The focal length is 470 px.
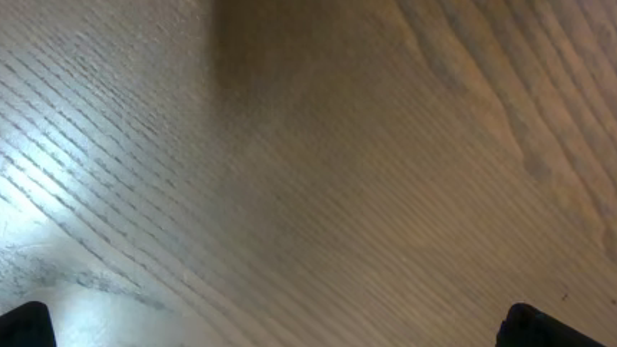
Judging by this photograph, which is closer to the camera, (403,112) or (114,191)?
(114,191)

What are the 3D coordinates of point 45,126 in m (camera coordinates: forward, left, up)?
(0.201, 0.119, 0.021)

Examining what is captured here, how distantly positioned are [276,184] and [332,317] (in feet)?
0.288

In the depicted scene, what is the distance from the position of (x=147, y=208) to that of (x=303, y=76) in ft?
0.327

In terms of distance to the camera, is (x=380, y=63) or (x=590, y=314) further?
(x=590, y=314)

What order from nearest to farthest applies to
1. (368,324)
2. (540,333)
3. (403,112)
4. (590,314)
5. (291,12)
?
(540,333) → (291,12) → (403,112) → (368,324) → (590,314)

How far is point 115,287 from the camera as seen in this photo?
0.758 ft

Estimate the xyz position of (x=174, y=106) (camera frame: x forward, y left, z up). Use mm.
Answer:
(213, 63, 31)

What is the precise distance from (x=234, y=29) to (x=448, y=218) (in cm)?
15.5

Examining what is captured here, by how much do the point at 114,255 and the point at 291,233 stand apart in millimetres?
91

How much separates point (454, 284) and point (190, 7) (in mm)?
212

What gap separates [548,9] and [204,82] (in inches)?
7.07

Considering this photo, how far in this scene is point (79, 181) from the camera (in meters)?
0.211

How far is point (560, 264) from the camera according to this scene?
298mm

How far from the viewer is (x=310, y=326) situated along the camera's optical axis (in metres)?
0.266

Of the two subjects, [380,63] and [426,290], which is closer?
[380,63]

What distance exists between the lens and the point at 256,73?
0.218 meters

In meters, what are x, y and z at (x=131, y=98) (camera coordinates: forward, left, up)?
(0.207, 0.081, 0.034)

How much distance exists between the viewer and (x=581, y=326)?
318 millimetres

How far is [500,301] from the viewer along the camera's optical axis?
0.295 metres

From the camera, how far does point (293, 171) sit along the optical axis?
0.776 ft

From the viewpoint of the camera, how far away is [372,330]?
0.278 meters

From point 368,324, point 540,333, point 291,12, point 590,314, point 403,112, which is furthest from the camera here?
point 590,314
